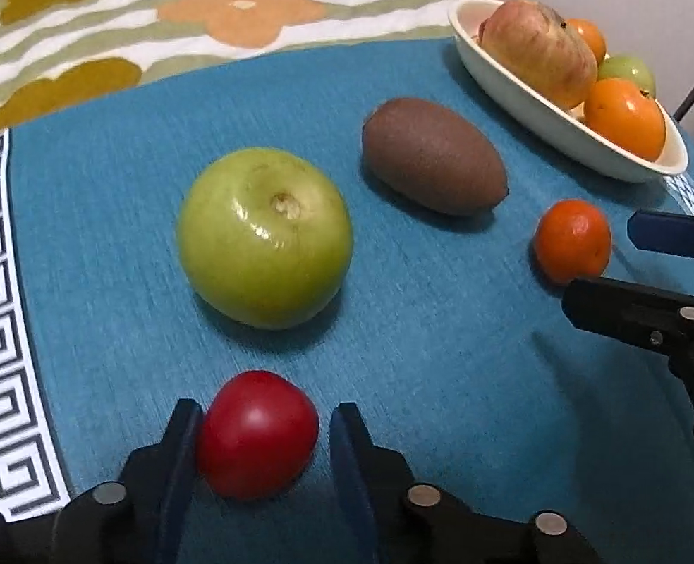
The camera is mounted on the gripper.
(1) Please tell me the depth of pixel (x=197, y=519) as seen from the camera. Give it in m.
Solution: 0.104 m
(2) Is it the case that the teal cloth near (x=447, y=407) is closer to the camera than the small red fruit near (x=256, y=433)? Answer yes or no.
Solution: No
(3) What's the distance to the green apple near (x=265, y=235) from the camera position, in m?
Solution: 0.107 m
(4) Say the depth of the brown kiwi near (x=434, y=154). Give it in m.
Solution: 0.160 m
